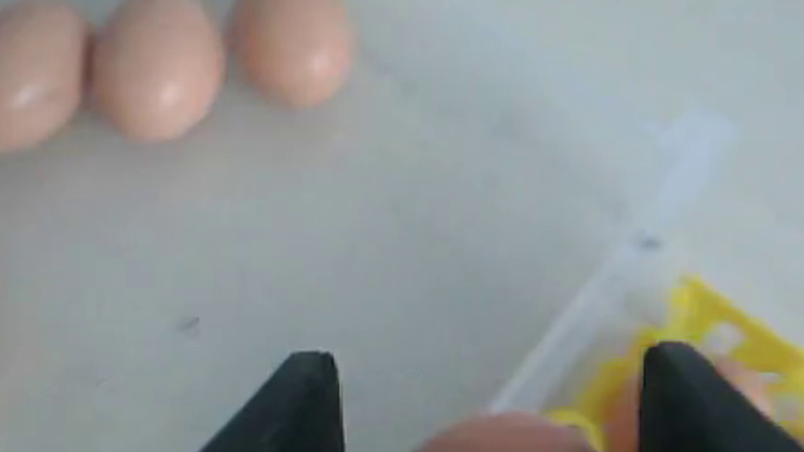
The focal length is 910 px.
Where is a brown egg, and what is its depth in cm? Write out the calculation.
Pixel: (19, 74)
Edges: (6, 150), (23, 0)
Span in the image = √((23 - 6)² + (150 - 0)²) = 151 px
True span ≈ 5.2 cm
Distance = focal length × true span / span in the image = 910 × 5.2 / 151 = 31.3 cm
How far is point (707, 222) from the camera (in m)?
0.362
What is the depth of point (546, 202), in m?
0.354
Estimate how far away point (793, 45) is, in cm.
41.3
